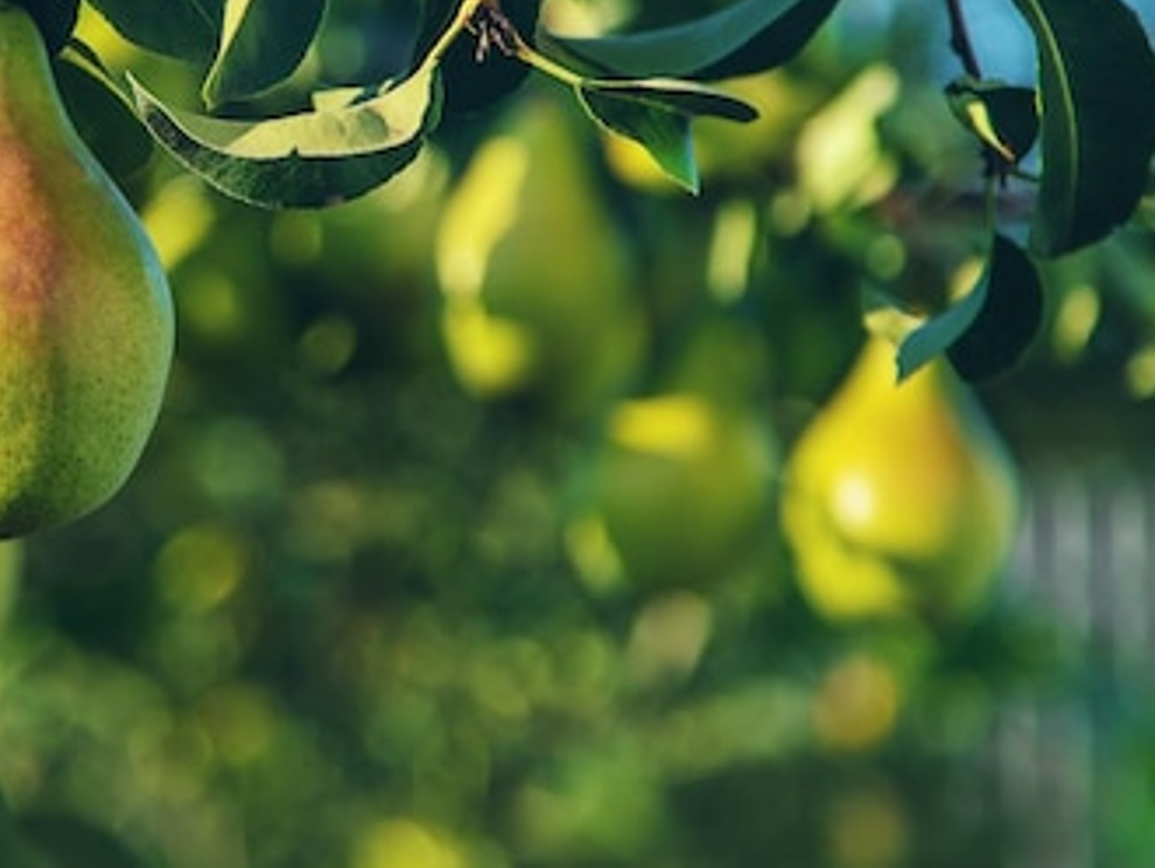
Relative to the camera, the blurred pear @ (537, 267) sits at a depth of 4 ft.
